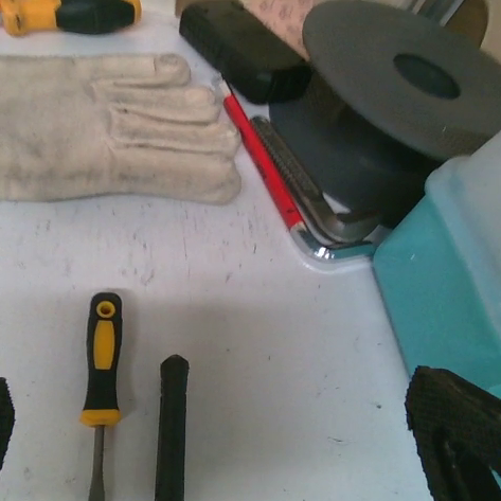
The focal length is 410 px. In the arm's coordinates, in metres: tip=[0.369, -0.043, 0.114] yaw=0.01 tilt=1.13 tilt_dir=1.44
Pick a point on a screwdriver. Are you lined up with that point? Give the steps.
Screwdriver: pixel (101, 412)
Where the gripper would land if it went straight down: (138, 466)
Error right in the picture: about -0.019 m
Error up in the picture: about 0.017 m
Picture right, in the arm's axes = (cos(yaw), sin(yaw)) = (cos(0.01), sin(0.01)) = (1.000, 0.010)
Picture up, in the arm's axes = (-sin(yaw), cos(yaw)) = (-0.010, 1.000)
Move = error right * picture right + error up * picture up = -0.019 * (1.000, 0.010) + 0.017 * (-0.010, 1.000) = (-0.019, 0.017) m
New position = tip + move = (0.369, -0.043) + (-0.019, 0.017) = (0.350, -0.026) m
Distance to move = sqrt((-0.019)^2 + 0.017^2) = 0.025 m
Lined up (within 0.02 m)? 0.025 >= 0.02, so no
